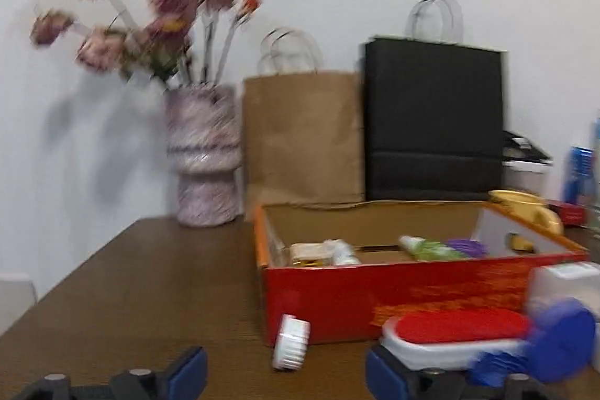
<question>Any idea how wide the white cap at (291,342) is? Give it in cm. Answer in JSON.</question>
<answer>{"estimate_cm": 2.1}</answer>
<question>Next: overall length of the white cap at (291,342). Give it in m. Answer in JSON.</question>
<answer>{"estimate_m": 0.038}</answer>
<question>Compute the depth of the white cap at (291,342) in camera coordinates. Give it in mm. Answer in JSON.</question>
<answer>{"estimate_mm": 262}</answer>
